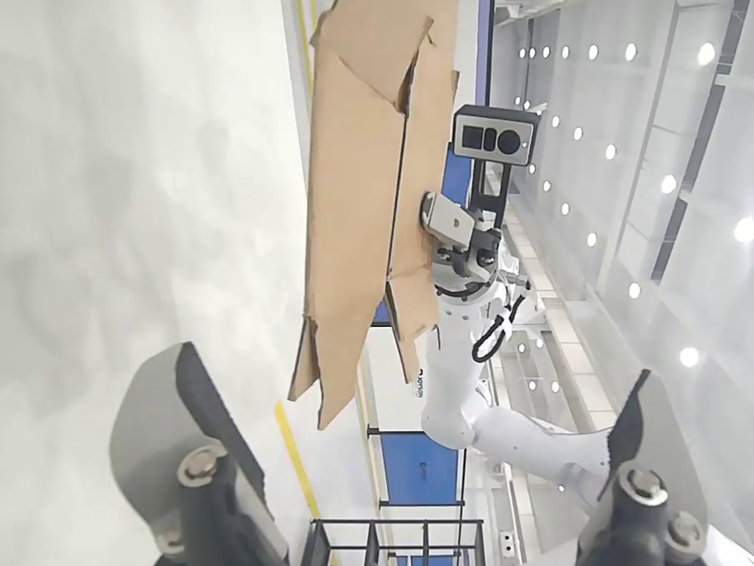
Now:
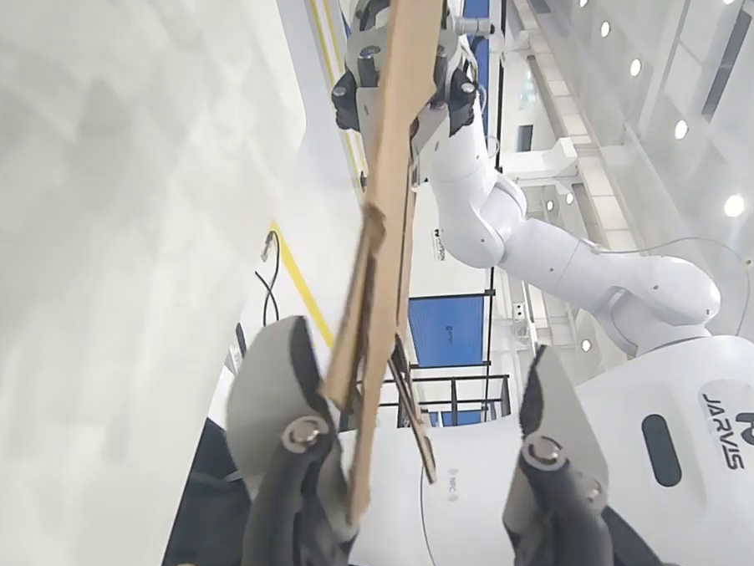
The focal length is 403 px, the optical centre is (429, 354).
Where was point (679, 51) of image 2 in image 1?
[628, 228]
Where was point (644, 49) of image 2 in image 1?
[599, 226]
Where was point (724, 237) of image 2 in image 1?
[683, 384]
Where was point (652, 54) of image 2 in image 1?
[605, 230]
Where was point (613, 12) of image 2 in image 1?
[572, 197]
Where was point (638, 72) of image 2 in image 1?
[594, 243]
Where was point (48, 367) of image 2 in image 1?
[102, 544]
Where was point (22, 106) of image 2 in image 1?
[127, 338]
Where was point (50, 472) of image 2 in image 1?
out of view
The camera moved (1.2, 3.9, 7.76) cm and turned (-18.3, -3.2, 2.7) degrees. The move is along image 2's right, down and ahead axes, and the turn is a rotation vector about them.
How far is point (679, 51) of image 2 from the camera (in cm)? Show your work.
Same point in image 1: (628, 228)
Lens distortion: too large to triangulate
Depth ≈ 426.8 cm
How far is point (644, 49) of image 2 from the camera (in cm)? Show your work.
Same point in image 1: (599, 226)
Lens distortion: too large to triangulate
Depth ≈ 468.8 cm
